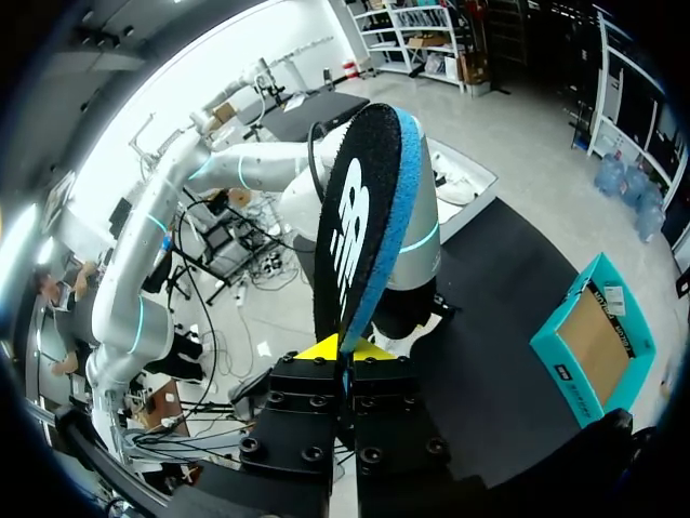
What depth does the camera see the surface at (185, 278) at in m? 2.43
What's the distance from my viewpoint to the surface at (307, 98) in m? 1.82
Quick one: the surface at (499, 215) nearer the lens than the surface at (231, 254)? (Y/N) Y
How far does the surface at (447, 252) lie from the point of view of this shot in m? 0.64
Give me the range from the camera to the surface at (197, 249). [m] 1.90
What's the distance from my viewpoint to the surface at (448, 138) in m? 1.98
